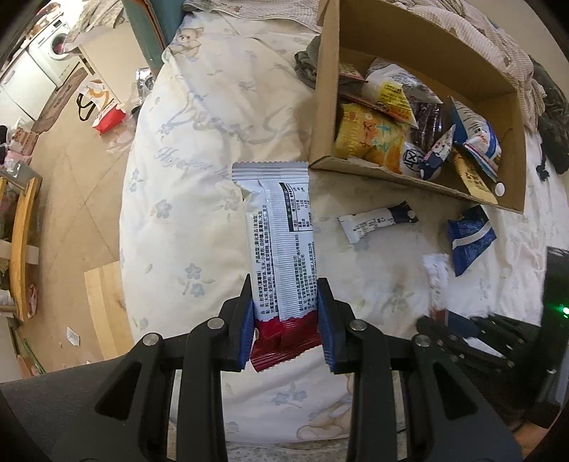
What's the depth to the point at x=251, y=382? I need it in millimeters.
approx. 167 mm
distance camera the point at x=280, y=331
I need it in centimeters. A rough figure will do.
approx. 9 cm
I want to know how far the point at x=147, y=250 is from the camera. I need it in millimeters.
approx. 194 mm
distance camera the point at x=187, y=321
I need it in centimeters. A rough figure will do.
approx. 18 cm
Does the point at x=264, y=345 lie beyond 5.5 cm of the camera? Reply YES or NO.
YES
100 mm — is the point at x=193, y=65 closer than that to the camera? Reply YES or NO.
NO
